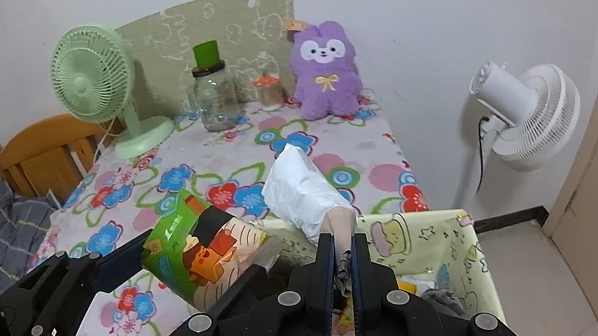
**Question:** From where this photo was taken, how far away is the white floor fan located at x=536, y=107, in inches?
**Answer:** 20.7 in

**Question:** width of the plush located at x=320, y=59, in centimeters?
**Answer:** 12.4 cm

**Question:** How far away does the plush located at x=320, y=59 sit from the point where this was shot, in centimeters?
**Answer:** 53.1 cm

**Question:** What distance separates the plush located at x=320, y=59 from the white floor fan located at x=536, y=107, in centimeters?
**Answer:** 49.1 cm

